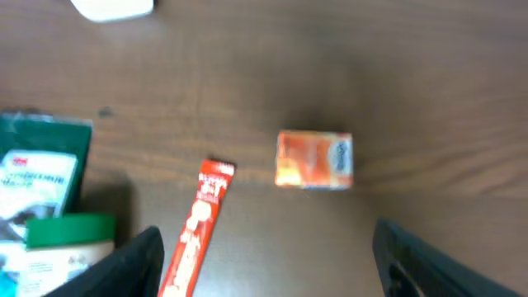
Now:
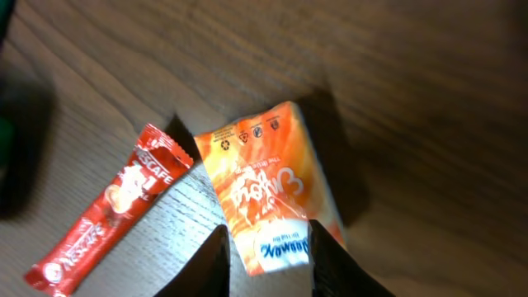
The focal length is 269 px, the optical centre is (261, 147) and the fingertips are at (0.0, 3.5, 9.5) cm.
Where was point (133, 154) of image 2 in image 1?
[200, 181]
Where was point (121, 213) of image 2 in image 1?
[206, 219]
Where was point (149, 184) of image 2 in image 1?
[216, 192]
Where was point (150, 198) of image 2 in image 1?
[219, 202]
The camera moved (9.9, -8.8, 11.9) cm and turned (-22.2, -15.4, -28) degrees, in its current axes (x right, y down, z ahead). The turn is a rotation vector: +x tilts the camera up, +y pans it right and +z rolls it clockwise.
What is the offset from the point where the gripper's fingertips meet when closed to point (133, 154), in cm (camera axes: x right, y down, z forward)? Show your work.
In image 1: (200, 181)
Lens distortion: small
Corrected for the turn = (200, 181) rotated by (22.2, 15.4, 28) degrees = (287, 63)
Shift in x = 287 - 133 = 154 px
Pixels from centre = 287 - 261 = 26 px
Depth = (focal length * move right - pixels from centre * move ahead) / shift = (269 * 9.9 - 26 * 11.9) / 154 = (2663.1 - 309.4) / 154 = 2353.7 / 154 = 15.3 cm
Right of the camera = (x - centre x) * depth / focal length = (133 - 261) * 15.3 / 269 = -7.3 cm
Down from the camera = (y - centre y) * depth / focal length = (154 - 147) * 15.3 / 269 = 0.4 cm
Offset = (right, down, depth) - fingertips = (-7.3, 0.4, 15.3) - (0.0, 3.5, 9.5) = (-7.3, -3.1, 5.8) cm
If I closed now, would that point be between the fingertips? no
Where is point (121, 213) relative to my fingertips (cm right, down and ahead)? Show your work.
In image 1: (206, 219)
Lens distortion: small
Corrected for the turn = (206, 219) rotated by (22.2, 15.4, 28) degrees = (276, 100)
Shift in x = 276 - 121 = 155 px
Pixels from centre = 276 - 261 = 15 px
Depth = (focal length * move right - pixels from centre * move ahead) / shift = (269 * 9.9 - 15 * 11.9) / 155 = (2663.1 - 178.5) / 155 = 2484.6 / 155 = 16.0 cm
Right of the camera = (x - centre x) * depth / focal length = (121 - 261) * 16.0 / 269 = -8.3 cm
Down from the camera = (y - centre y) * depth / focal length = (213 - 147) * 16.0 / 269 = 3.9 cm
Offset = (right, down, depth) - fingertips = (-8.3, 3.9, 16.0) - (0.0, 3.5, 9.5) = (-8.3, 0.4, 6.5) cm
If I closed now, would that point be between the fingertips? no
